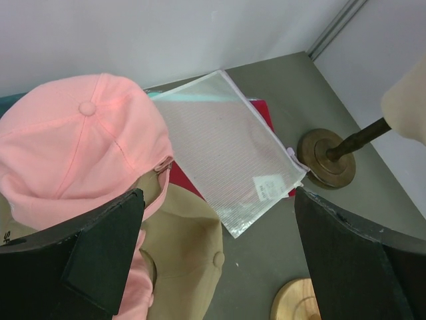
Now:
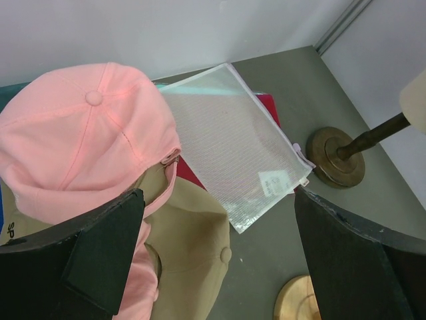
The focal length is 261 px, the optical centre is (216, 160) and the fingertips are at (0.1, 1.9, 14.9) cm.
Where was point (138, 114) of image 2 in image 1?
[130, 123]
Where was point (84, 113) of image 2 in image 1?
[78, 123]
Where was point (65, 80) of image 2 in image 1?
[59, 91]
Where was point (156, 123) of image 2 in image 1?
[148, 132]
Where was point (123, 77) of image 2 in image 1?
[116, 87]
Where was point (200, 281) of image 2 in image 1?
[193, 286]
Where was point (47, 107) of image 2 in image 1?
[42, 118]
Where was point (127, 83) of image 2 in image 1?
[120, 93]
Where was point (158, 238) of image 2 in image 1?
[152, 244]
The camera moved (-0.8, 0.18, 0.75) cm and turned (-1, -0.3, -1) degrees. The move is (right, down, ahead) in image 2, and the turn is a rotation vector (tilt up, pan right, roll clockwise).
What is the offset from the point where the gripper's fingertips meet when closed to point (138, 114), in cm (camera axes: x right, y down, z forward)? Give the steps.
Match in image 1: (130, 123)
Lens distortion: small
Without the rotation = (130, 123) rotated by (1, 0.3, 1) degrees = (132, 117)
Parallax in x = 132 - 138 = -6 px, too small to triangulate
Estimated depth ≈ 26.3 cm
Right of the camera = (x - centre x) * depth / focal length = (138 - 216) * 26.3 / 261 = -7.9 cm
Down from the camera = (y - centre y) * depth / focal length = (114 - 160) * 26.3 / 261 = -4.6 cm
Offset = (right, down, depth) - fingertips = (-7.9, -4.6, 26.3) - (0.1, 1.9, 14.9) = (-8.0, -6.5, 11.4) cm
Between the fingers? no
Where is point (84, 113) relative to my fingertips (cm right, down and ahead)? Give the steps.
Match in image 1: (78, 123)
Lens distortion: small
Without the rotation = (78, 123) rotated by (1, 0.3, 1) degrees = (80, 116)
Parallax in x = 80 - 84 = -4 px, too small to triangulate
Estimated depth ≈ 25.2 cm
Right of the camera = (x - centre x) * depth / focal length = (84 - 216) * 25.2 / 261 = -12.7 cm
Down from the camera = (y - centre y) * depth / focal length = (113 - 160) * 25.2 / 261 = -4.5 cm
Offset = (right, down, depth) - fingertips = (-12.7, -4.5, 25.2) - (0.1, 1.9, 14.9) = (-12.8, -6.4, 10.3) cm
Between the fingers? no
